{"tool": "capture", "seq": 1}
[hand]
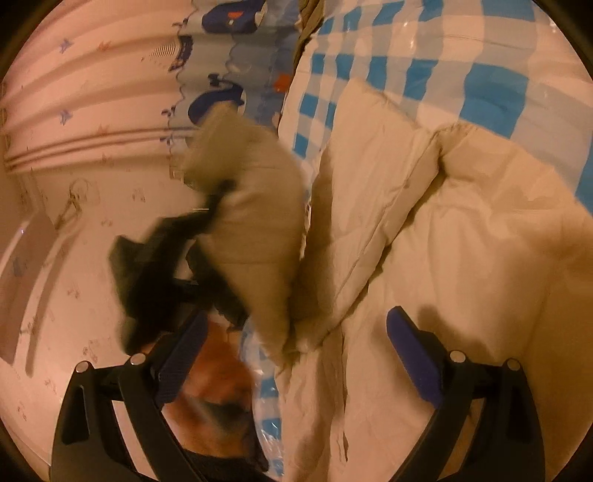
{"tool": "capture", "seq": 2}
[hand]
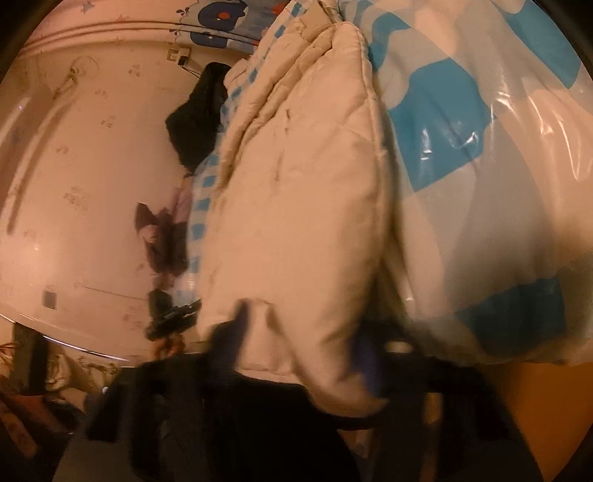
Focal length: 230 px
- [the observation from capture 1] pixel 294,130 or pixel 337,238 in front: Pixel 337,238
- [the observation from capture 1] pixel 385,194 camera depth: 16.5 centimetres
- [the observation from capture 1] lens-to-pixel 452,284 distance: 11.2 centimetres
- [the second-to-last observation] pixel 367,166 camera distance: 18.9 centimetres
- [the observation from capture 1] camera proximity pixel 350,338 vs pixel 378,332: Pixel 378,332
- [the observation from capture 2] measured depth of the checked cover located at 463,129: 6.9 centimetres
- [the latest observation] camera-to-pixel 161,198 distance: 99.5 centimetres
